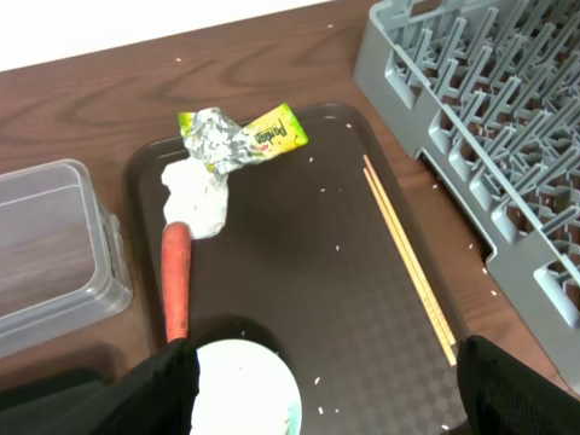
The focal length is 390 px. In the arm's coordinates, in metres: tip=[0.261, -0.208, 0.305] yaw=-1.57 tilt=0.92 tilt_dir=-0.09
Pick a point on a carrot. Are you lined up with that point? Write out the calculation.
Carrot: at (177, 241)
Where the gripper would land if it went straight down: (291, 394)
Error right in the picture ≈ -0.122 m
Error up in the picture ≈ 0.142 m
Picture right, in the arm's axes = (cos(yaw), sin(yaw)) = (cos(-1.57), sin(-1.57)) = (0.001, -1.000)
Picture up, in the arm's axes = (-sin(yaw), cos(yaw)) = (1.000, 0.001)
Move = error right × picture right + error up × picture up = -0.122 × (0.001, -1.000) + 0.142 × (1.000, 0.001) = (0.142, 0.122) m
Target = tip + move = (0.261, -0.208) + (0.142, 0.122) = (0.403, -0.086) m
Length of the move = √(0.142² + 0.122²) = 0.187 m
Lined up (within 0.02 m)? 0.187 ≥ 0.02, so no
